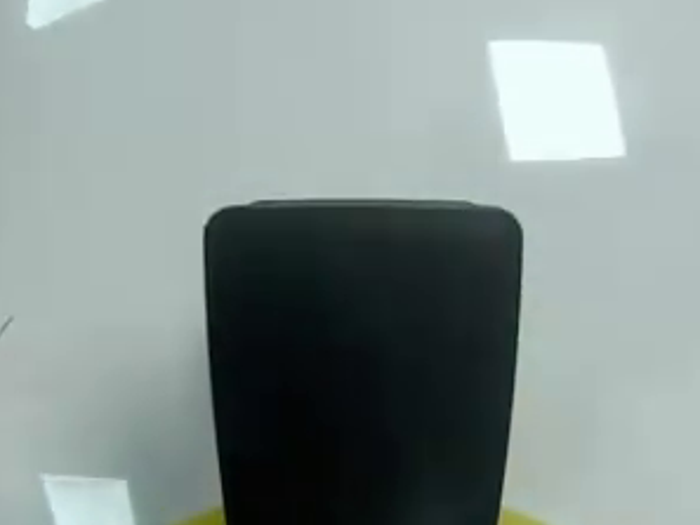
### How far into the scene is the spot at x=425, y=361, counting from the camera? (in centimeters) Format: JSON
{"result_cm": 7.6}

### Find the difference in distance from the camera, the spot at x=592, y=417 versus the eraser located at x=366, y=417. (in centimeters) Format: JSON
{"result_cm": 5.8}

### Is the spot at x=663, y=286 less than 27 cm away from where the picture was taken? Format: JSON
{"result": true}

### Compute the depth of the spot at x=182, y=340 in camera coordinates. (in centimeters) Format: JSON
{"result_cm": 14.6}

